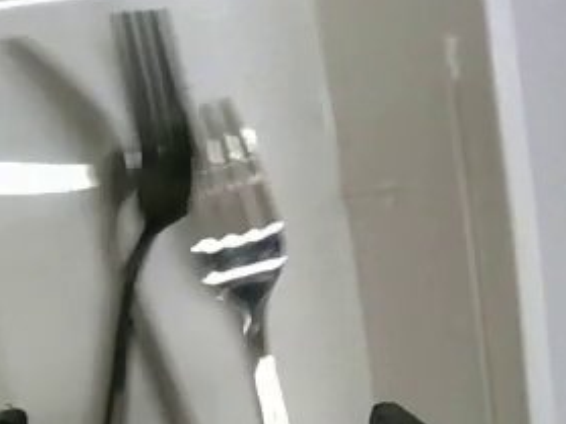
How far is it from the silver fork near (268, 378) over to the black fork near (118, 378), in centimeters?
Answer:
5.1 cm
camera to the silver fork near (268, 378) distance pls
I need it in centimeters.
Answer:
26.7 cm
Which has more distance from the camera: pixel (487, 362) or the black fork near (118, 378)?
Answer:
the black fork near (118, 378)
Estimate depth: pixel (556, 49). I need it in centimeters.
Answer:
30.6 cm
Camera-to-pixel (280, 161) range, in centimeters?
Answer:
26.8 cm
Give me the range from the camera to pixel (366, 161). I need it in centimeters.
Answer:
25.8 cm
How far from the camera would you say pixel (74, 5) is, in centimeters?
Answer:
24.8 cm
